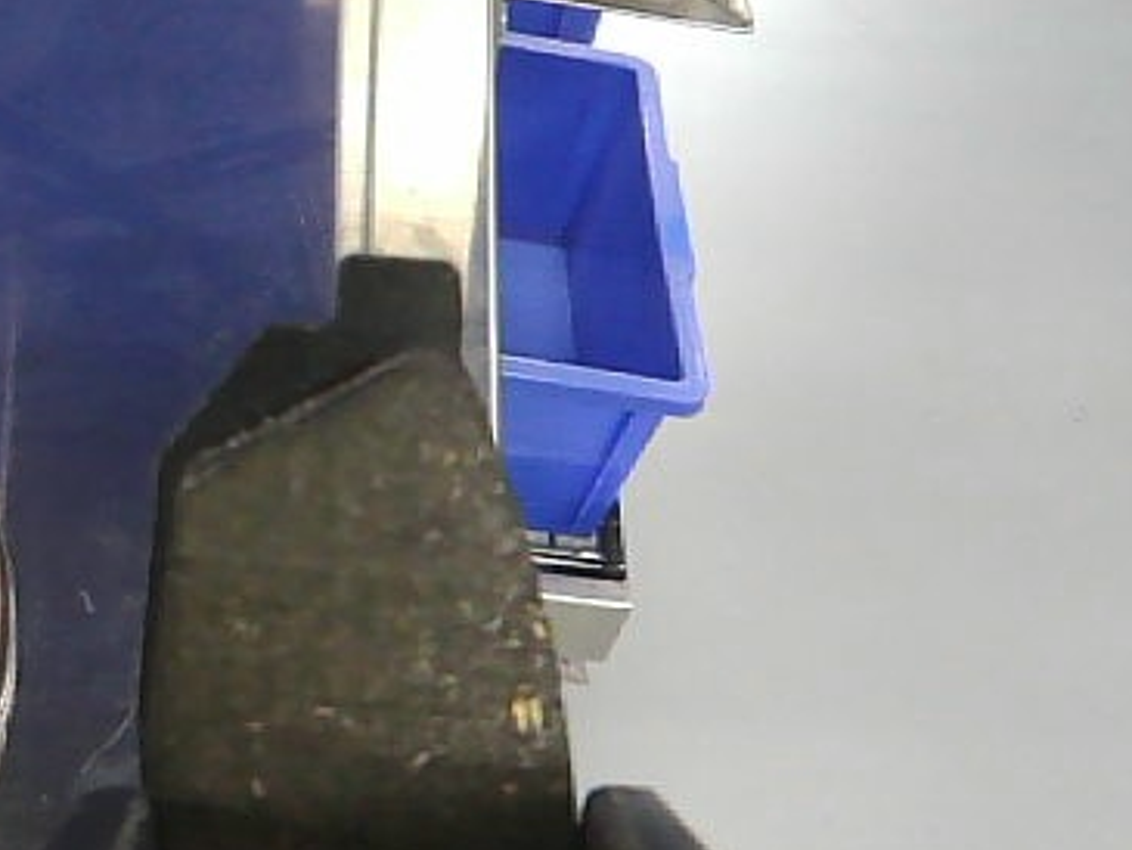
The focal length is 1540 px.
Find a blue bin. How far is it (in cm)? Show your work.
Location: (600, 314)
Opposite edges: (596, 52), (607, 514)
Size in the image = sqrt((607 - 596)^2 + (514 - 52)^2) = 462 px
True size ≈ 35.9 cm
Depth = focal length * true size / size in the image = 1540 * 35.9 / 462 = 119.7 cm
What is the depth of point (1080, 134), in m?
1.686
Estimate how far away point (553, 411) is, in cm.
103.1
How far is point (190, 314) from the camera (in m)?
0.407
